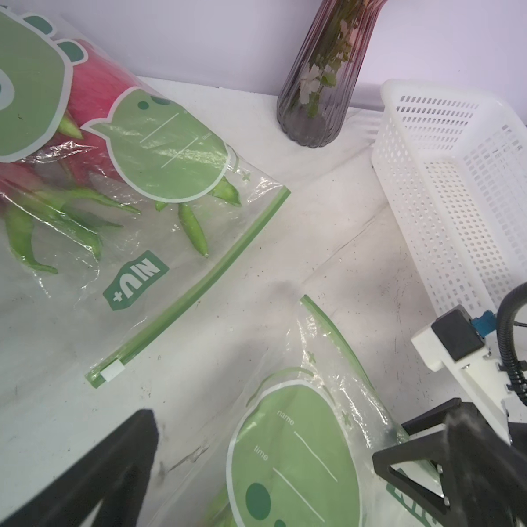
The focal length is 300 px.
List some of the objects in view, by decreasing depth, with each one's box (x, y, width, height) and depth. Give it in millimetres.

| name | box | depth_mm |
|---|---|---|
| purple glass vase | [277, 0, 109, 148] | 390 |
| white flower | [299, 65, 22, 40] | 377 |
| red dragon fruit | [68, 40, 72, 86] | 254 |
| red dragon fruit | [61, 134, 62, 52] | 250 |

